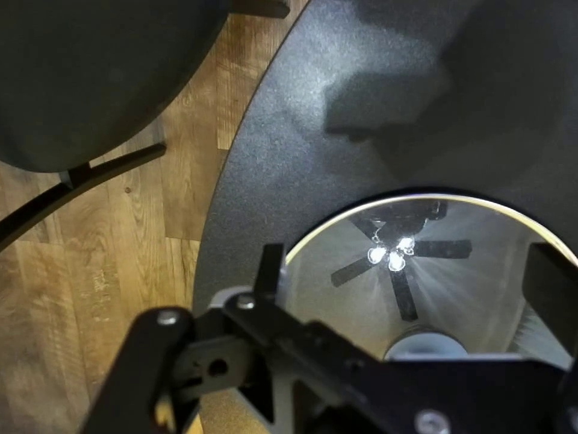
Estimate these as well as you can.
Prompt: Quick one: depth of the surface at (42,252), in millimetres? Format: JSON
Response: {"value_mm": 1352}

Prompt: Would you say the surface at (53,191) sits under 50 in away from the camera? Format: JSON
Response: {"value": true}

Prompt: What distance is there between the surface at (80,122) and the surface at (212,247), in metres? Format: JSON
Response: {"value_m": 0.402}

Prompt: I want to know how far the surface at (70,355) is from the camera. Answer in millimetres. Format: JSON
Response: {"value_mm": 1495}

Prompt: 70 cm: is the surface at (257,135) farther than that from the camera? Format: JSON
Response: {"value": false}

